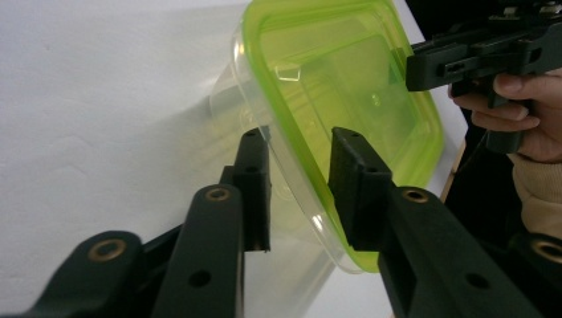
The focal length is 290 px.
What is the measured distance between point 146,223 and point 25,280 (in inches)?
1.39

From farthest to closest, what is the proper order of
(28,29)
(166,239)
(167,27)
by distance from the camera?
(167,27) → (28,29) → (166,239)

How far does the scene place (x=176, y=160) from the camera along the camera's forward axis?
0.121 m

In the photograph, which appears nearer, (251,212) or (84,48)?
(251,212)

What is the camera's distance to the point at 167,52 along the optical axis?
134mm

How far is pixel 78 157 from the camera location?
0.322 ft

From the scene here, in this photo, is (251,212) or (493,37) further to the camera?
(493,37)

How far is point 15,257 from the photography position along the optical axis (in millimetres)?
81

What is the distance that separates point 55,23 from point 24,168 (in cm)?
5.7

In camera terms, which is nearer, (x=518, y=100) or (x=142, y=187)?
(x=142, y=187)

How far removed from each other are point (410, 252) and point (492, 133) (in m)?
0.251

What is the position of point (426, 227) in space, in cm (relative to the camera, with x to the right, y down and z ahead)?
(3.2, 1.5, 6.3)

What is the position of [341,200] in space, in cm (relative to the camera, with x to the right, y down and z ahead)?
(2.0, 1.4, 9.3)

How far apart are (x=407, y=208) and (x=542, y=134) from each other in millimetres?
252

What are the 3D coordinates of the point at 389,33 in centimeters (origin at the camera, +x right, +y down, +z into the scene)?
(7.8, -8.9, 20.3)

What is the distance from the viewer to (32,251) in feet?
0.273

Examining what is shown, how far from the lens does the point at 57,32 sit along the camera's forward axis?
0.105 meters

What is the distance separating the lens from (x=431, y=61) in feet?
0.603

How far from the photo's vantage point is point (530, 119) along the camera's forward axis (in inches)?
8.77

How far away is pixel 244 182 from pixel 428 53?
0.555 feet

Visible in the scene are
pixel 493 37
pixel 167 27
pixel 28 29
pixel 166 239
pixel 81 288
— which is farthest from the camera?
pixel 493 37

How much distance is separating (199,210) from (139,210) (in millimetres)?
50

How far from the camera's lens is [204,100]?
140 mm
